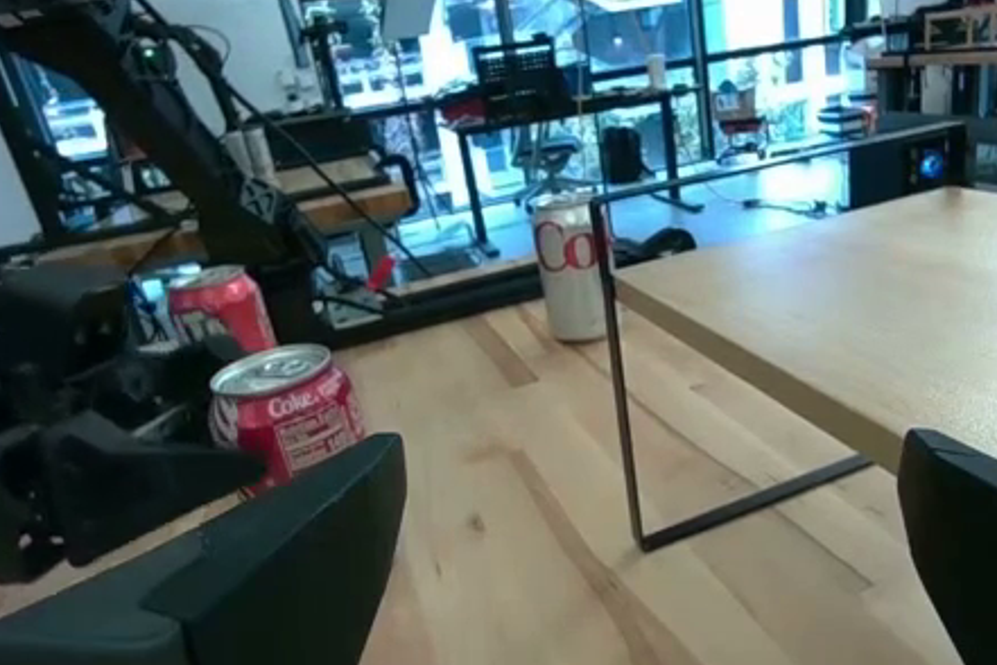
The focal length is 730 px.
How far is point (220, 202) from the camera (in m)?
0.614
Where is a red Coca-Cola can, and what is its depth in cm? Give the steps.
Location: (285, 417)
Edges: (220, 444), (344, 375)
Apparent span = √((344 - 220)² + (444 - 375)²) = 142 px
Physical span ≈ 6.2 cm
Distance from the camera = focal length · physical span / apparent span = 730 · 6.2 / 142 = 31.9 cm
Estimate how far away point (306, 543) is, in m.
0.076
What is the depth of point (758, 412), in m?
0.475
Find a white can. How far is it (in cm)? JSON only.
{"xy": [570, 252], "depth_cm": 64.0}
